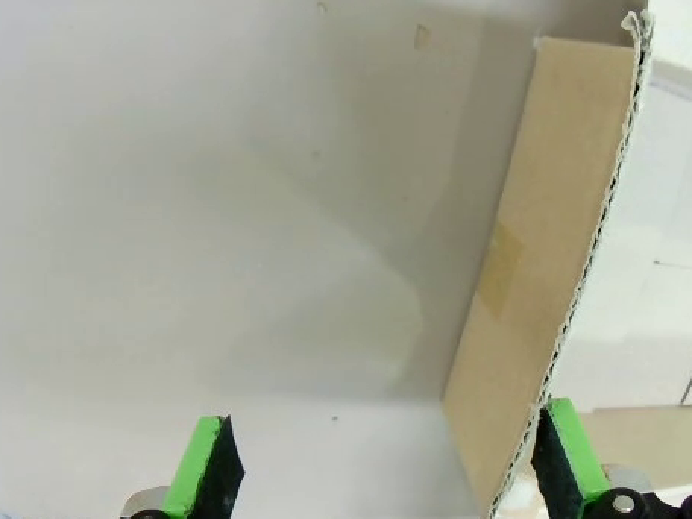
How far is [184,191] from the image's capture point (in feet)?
0.955

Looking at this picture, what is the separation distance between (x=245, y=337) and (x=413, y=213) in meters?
0.126

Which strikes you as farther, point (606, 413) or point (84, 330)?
point (606, 413)

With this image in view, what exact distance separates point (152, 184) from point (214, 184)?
35mm

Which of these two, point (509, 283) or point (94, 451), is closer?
point (509, 283)

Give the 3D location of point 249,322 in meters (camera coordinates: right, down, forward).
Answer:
(-0.058, 0.038, 0.327)

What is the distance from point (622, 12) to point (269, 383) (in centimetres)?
31.7

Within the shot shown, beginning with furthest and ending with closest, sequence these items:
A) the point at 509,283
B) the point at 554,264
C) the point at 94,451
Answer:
the point at 94,451 → the point at 509,283 → the point at 554,264

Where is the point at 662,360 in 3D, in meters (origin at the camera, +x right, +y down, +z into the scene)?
(0.247, 0.079, 0.377)

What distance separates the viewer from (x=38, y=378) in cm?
32.8

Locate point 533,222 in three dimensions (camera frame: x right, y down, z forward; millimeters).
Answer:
(93, -18, 263)

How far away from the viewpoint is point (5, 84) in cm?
25.3

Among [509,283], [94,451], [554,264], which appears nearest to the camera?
[554,264]

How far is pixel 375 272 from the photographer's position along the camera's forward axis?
1.059 ft

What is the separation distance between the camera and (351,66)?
0.900 ft

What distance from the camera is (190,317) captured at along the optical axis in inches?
12.66

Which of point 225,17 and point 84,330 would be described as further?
point 84,330

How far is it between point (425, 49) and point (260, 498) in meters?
0.331

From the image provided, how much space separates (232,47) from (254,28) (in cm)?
1.5

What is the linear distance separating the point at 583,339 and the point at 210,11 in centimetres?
31.5

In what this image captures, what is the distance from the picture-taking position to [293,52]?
268 mm

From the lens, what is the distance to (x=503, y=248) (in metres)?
0.299

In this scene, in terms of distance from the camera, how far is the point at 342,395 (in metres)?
0.356
